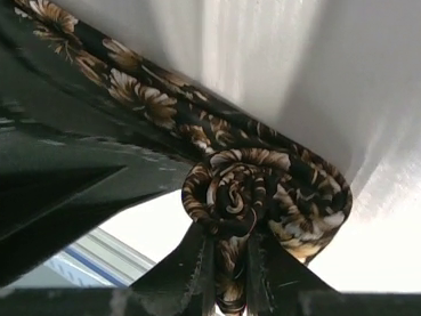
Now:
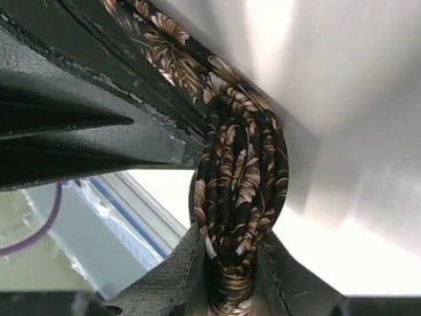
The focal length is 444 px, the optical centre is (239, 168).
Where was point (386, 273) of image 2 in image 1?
[402, 284]
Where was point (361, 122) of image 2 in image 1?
[388, 155]
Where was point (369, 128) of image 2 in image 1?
[397, 160]
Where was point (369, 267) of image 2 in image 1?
[383, 280]
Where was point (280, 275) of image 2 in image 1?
on the gripper
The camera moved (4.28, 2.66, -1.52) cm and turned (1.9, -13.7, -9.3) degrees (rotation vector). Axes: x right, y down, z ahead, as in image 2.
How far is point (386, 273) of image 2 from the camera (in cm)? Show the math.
Same point in image 1: (402, 284)
Lens distortion: small
Corrected for the turn = (402, 284) rotated by (-1.9, 13.7, 9.3) degrees = (513, 353)
Parallax in x = 513 − 386 = 127 px
Pixels from centre = 513 − 239 = 274 px
Depth = (focal length × move right − pixels from centre × move ahead) ÷ parallax = (444 × 4.28 − 274 × (-1.52)) ÷ 127 = (1900.32 − (-416.48)) ÷ 127 = 2316.8 ÷ 127 = 18.2 cm
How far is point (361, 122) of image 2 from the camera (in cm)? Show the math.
Same point in image 1: (388, 155)
Lens distortion: small
Corrected for the turn = (388, 155) rotated by (-1.9, 13.7, 9.3) degrees = (518, 206)
Parallax in x = 518 − 361 = 157 px
Pixels from centre = 518 − 239 = 279 px
Depth = (focal length × move right − pixels from centre × move ahead) ÷ parallax = (444 × 4.28 − 279 × (-1.52)) ÷ 157 = (1900.32 − (-424.08)) ÷ 157 = 2324.4 ÷ 157 = 14.8 cm
